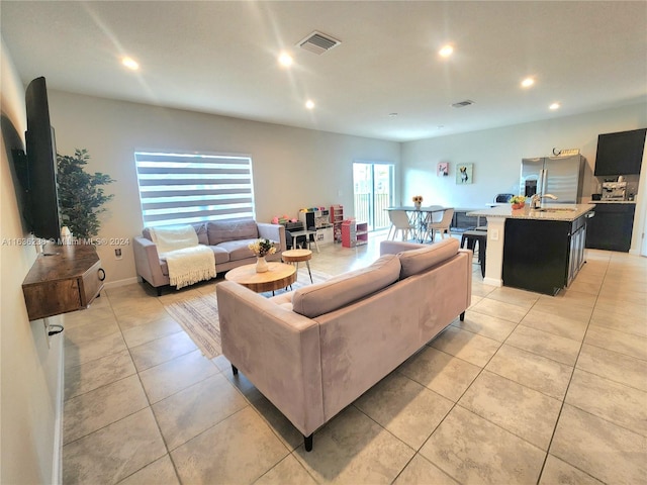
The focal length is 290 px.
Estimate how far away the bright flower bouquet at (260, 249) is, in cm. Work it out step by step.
Edges: (248, 248), (276, 248)
Physical span ≈ 29.2 cm
Span in the image = 276 - 248 = 28 px
Distance from the camera = focal length · physical span / span in the image = 290 · 29.2 / 28 = 302.4 cm
